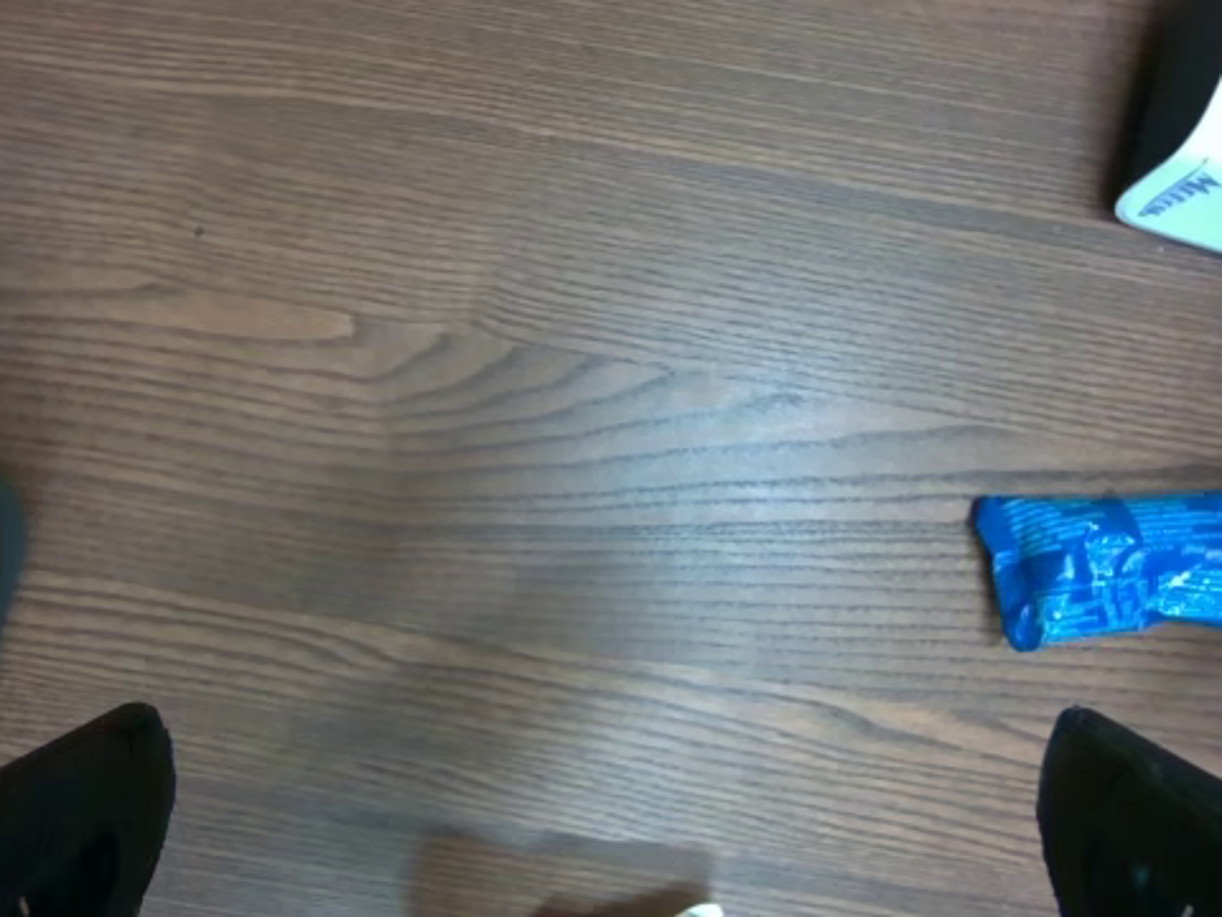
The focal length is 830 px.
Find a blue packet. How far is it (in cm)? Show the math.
Location: (1116, 564)
Opposite edges: (1190, 495), (1193, 622)
Apparent size = √((1193 - 1190)² + (622 - 495)²) = 127 px
Physical size ≈ 5.3 cm
Distance = focal length · physical size / apparent size = 830 · 5.3 / 127 = 34.6 cm
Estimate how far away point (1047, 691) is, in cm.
34.6
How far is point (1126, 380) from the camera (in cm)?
35.5
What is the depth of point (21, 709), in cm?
32.7
